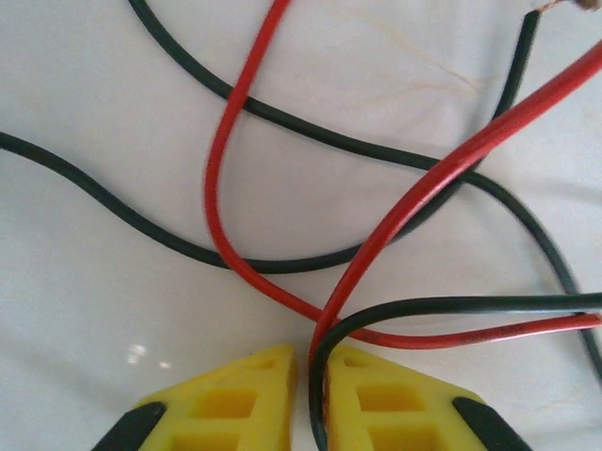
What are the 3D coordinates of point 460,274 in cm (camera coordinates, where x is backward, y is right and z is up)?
(-9.4, 4.1, -1.3)

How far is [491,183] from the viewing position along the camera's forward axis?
89 millimetres

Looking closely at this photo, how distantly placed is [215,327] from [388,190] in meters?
0.054

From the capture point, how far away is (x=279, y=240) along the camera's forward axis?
9.0cm

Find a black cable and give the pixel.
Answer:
[452, 305]

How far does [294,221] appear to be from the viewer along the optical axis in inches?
3.52

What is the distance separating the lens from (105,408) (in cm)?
9.2

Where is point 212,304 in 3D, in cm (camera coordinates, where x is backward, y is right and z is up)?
(-9.0, -2.2, -2.0)

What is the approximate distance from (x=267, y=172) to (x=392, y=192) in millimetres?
31

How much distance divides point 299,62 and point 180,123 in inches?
1.21

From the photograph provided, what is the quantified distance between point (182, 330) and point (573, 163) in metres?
0.107

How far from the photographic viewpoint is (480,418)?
2.28 inches

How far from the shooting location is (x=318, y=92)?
0.282ft

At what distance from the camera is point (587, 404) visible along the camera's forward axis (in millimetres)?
102

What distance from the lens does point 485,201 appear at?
3.64 inches

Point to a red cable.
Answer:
[212,187]
